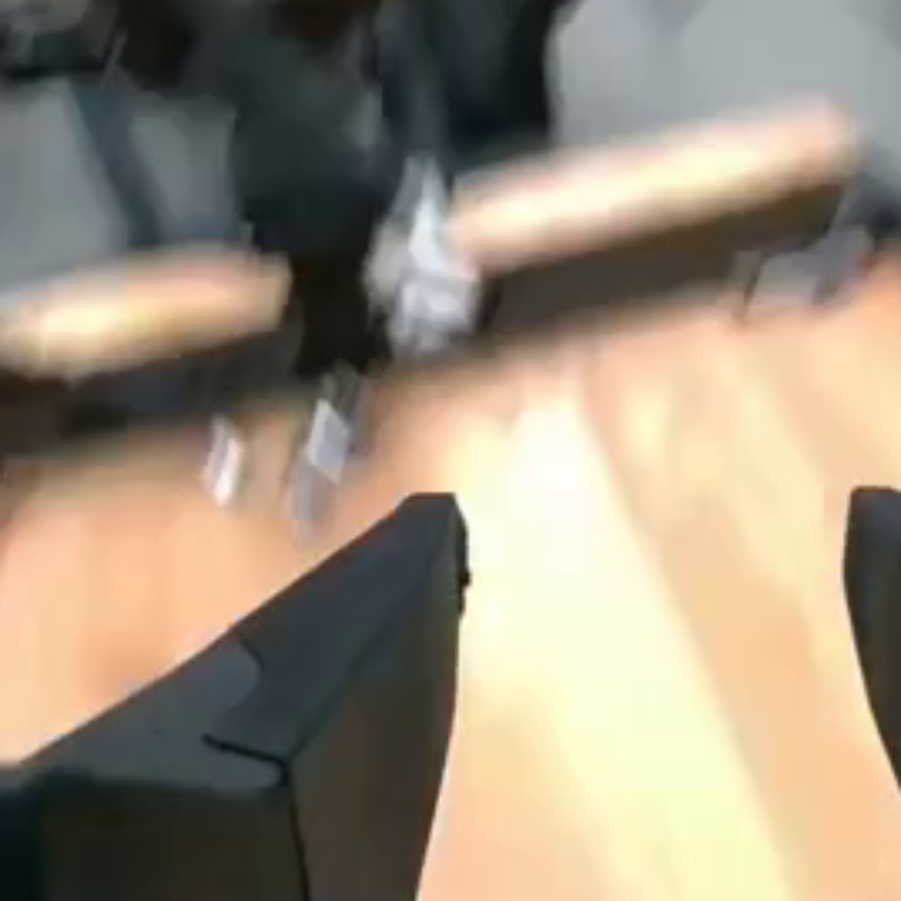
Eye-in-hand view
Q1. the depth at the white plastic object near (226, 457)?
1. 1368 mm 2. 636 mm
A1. 2

